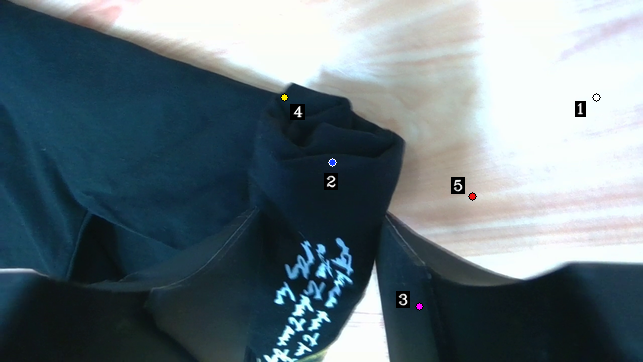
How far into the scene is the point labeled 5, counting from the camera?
14.0 cm
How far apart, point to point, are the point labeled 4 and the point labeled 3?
9.7 cm
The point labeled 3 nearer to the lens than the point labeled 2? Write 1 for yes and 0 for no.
1
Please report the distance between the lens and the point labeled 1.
11.2 cm
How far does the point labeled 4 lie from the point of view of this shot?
13.8 cm
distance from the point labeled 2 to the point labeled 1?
9.5 cm
